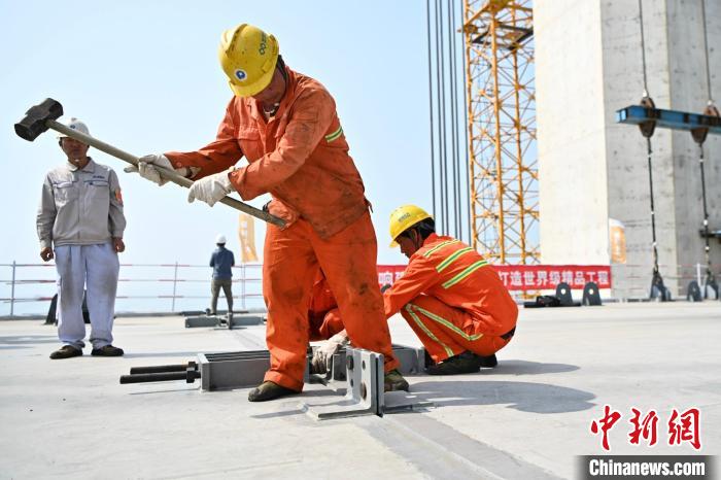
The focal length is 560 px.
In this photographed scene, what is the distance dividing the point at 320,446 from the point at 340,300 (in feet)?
3.27

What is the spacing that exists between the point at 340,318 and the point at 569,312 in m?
8.46

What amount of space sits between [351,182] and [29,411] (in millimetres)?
1709

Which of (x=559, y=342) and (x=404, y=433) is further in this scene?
(x=559, y=342)

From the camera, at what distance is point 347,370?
2.49 m

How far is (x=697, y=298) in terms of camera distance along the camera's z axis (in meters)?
15.4

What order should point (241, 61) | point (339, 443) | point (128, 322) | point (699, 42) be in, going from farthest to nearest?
point (699, 42)
point (128, 322)
point (241, 61)
point (339, 443)

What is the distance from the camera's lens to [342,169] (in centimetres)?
266

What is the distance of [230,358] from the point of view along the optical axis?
119 inches

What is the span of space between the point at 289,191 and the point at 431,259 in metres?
1.02

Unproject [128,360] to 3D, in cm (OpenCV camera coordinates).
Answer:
(-172, 89, 414)

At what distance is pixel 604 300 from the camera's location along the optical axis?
697 inches

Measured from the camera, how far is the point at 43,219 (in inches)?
173

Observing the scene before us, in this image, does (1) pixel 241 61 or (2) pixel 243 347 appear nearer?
(1) pixel 241 61

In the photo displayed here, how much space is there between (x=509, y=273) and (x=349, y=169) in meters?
15.3

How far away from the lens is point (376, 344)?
105 inches

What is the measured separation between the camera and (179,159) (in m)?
2.86

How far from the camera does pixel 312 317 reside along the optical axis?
3236 millimetres

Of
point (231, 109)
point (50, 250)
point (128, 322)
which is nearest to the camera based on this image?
point (231, 109)

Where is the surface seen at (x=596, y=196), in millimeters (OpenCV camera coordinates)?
(8851, -1639, 20969)

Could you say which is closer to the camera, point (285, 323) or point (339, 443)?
point (339, 443)

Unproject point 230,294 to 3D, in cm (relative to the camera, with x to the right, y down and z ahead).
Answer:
(-249, 103, 1069)

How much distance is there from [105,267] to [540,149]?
73.7ft
